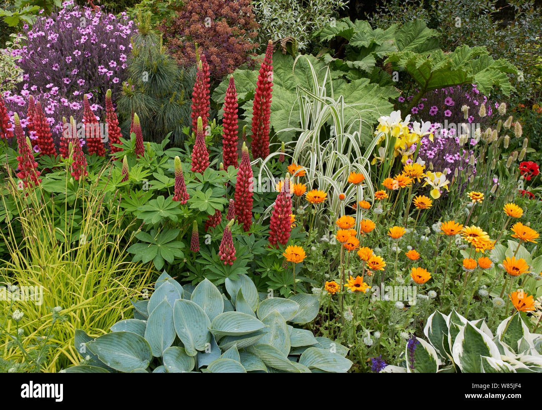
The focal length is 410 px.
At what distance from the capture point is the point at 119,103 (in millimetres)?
3660

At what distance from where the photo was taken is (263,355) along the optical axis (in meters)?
2.19

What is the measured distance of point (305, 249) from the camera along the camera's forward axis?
2.90 metres

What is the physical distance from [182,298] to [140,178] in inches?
32.6

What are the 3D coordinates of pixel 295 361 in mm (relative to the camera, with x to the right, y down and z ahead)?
(146, 924, 2393)

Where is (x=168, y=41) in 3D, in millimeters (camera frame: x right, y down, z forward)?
(-1225, -1953, 4852)

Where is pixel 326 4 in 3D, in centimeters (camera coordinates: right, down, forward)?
(83, -299, 606)

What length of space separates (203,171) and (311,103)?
1600 millimetres

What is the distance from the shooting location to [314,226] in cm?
347

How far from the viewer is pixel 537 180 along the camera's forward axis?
17.0 ft

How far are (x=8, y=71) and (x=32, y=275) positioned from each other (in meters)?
3.04

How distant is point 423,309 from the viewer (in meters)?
2.57

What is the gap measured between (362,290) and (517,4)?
6.02m

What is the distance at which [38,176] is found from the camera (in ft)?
9.60

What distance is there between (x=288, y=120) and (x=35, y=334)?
2.85 m

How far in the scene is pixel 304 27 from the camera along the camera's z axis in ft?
18.4

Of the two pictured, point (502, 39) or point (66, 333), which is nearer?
point (66, 333)

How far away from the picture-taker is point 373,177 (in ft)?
13.8

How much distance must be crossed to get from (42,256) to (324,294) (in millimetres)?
1660
